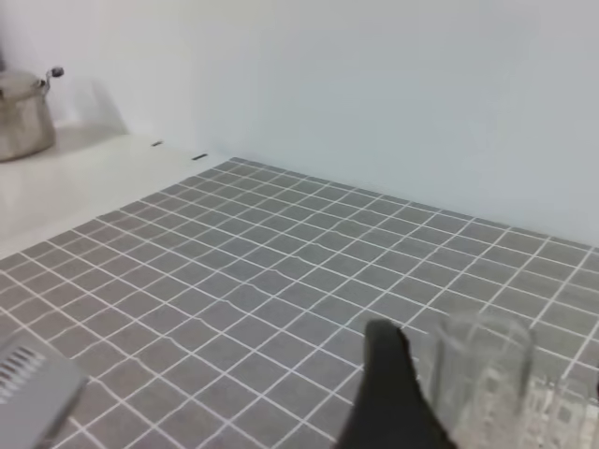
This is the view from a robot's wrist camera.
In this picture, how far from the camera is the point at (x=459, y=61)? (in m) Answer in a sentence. The distance between the lens and the point at (x=459, y=61) is 0.674m.
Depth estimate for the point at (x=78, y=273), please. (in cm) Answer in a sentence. The depth of the point at (x=78, y=273) is 69.3cm.
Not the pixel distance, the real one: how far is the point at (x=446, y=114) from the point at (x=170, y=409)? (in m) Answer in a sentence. distance from the point at (x=446, y=114) to the point at (x=170, y=409) is roughly 0.481m
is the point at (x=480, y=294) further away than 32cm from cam Yes.
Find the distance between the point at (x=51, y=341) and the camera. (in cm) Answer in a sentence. The point at (x=51, y=341) appears at a camera distance of 57.4cm.
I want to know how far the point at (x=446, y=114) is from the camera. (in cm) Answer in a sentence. The estimated depth of the point at (x=446, y=114) from the camera is 71.3cm.
